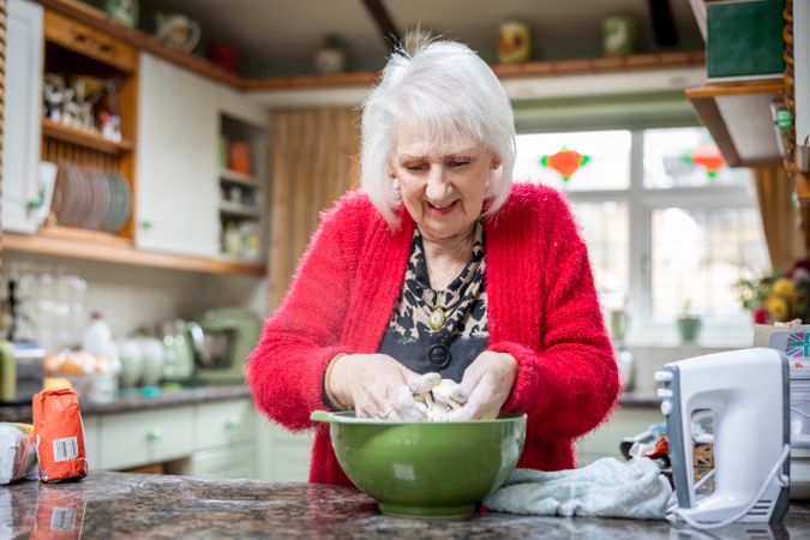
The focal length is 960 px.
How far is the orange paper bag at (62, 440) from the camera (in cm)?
148.2
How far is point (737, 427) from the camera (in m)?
1.157
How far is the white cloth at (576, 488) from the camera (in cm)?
122.8
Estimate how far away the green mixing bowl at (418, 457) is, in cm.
114.2
